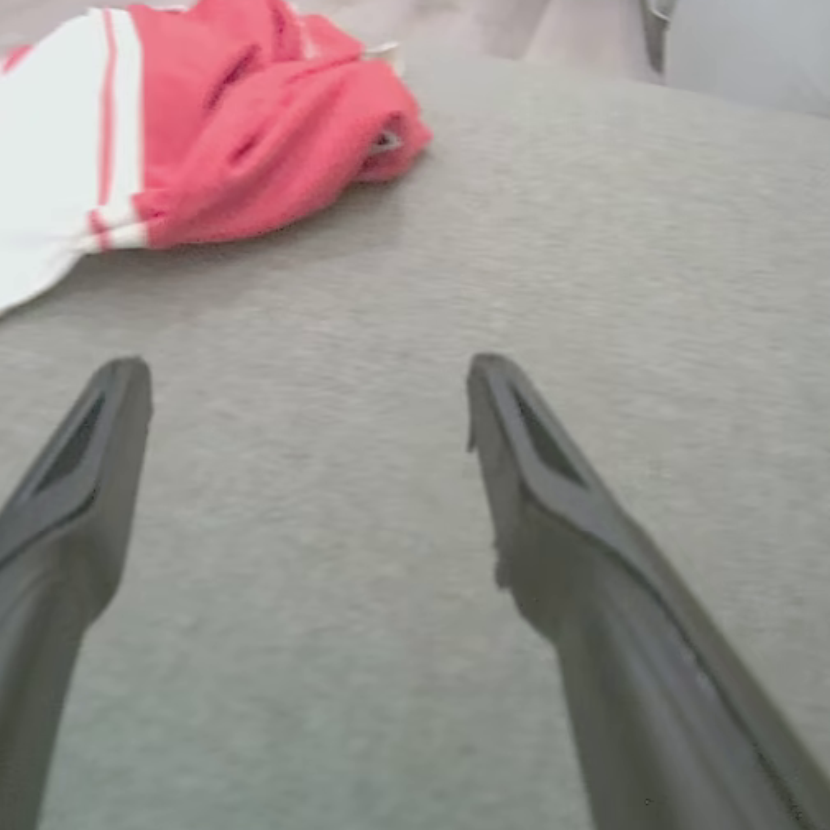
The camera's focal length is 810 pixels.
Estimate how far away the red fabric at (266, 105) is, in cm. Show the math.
Actual span ≈ 8.7 cm
Edges: (143, 132), (397, 78)
Span in the image = sqrt((397 - 143)^2 + (132 - 78)^2) = 260 px
Distance = focal length * actual span / span in the image = 810 * 8.7 / 260 = 27.1 cm
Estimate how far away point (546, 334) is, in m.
0.232
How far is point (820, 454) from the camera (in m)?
0.202
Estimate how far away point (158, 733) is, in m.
0.152
